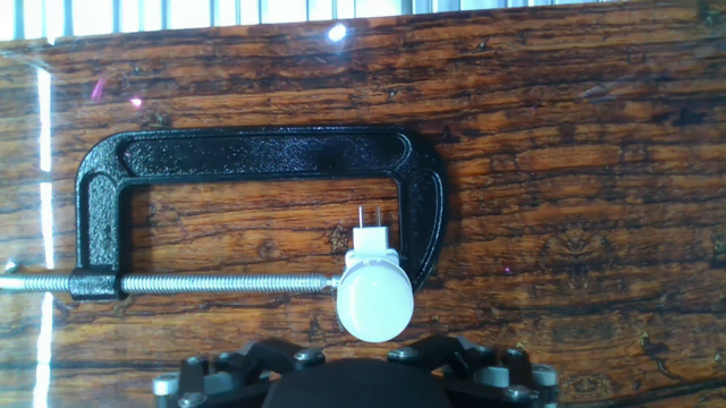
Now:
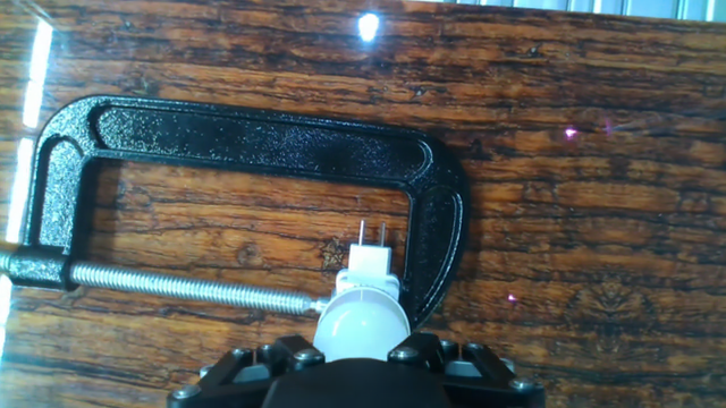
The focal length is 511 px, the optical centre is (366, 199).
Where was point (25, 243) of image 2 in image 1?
[78, 265]
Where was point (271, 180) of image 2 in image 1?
[278, 184]
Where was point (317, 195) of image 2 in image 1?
[318, 191]
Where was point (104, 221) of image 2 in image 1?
[142, 238]
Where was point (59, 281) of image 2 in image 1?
[113, 293]
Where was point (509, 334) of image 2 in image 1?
[495, 285]
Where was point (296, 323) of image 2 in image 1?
[316, 301]
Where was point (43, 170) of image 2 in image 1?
[85, 203]
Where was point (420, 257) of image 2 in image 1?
[412, 231]
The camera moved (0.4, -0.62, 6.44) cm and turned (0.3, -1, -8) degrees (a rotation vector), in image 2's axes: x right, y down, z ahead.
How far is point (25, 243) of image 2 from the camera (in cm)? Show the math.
In image 1: (78, 265)
Lens distortion: small
Without the rotation = (78, 265) rotated by (-0.3, 1, 8) degrees = (83, 227)
Shift in x = 83 - 25 = 58 px
Pixels from centre = 83 - 366 = -283 px
Depth = (focal length * move right - pixels from centre * move ahead) / shift = (511 * 0.4 - (-283) * 6.44) / 58 = (204.4 - (-1822.52)) / 58 = 2026.92 / 58 = 34.9 cm
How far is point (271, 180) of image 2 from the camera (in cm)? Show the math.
In image 1: (278, 184)
Lens distortion: small
Without the rotation = (278, 184) rotated by (-0.3, 1, 8) degrees = (290, 175)
Shift in x = 290 - 271 = 19 px
Pixels from centre = 290 - 366 = -76 px
Depth = (focal length * move right - pixels from centre * move ahead) / shift = (511 * 0.4 - (-76) * 6.44) / 19 = (204.4 - (-489.44)) / 19 = 693.84 / 19 = 36.5 cm
